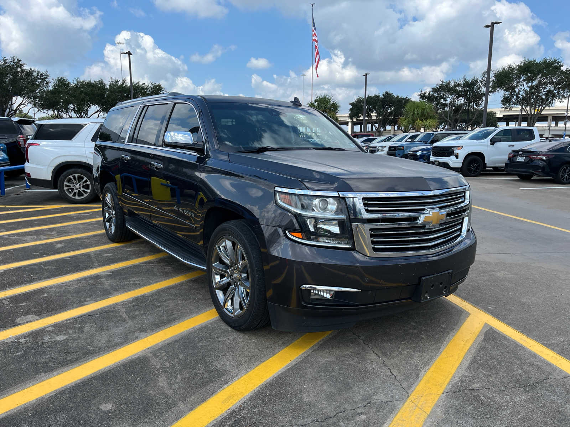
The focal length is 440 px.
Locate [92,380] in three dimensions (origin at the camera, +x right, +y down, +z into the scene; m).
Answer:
(-1.20, 1.04, 2.73)

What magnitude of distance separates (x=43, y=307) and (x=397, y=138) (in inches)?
1048

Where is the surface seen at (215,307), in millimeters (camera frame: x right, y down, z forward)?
(-568, 769, 3590)

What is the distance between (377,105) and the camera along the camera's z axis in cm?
6750

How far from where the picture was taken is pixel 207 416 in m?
2.40

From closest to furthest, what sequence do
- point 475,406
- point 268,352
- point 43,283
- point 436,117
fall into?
point 475,406 < point 268,352 < point 43,283 < point 436,117

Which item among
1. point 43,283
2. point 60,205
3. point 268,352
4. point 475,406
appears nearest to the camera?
point 475,406

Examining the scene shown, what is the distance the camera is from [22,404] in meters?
2.49

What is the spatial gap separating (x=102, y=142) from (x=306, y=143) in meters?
3.42

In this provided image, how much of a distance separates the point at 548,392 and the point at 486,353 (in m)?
0.50

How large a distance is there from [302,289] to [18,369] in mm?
1923

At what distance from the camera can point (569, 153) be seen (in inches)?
536

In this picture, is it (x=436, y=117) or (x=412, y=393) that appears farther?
(x=436, y=117)

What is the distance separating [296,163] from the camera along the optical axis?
3201 millimetres

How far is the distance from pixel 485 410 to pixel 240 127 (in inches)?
112

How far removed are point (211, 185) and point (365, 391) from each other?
6.21ft

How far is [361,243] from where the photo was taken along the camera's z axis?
2762mm

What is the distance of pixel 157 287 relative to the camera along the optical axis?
4.40 metres

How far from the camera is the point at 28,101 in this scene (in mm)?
41875

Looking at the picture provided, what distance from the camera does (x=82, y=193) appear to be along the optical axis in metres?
9.58

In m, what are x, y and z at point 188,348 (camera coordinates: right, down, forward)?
(-0.69, 0.97, 3.14)

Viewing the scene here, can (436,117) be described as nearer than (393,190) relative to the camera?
No
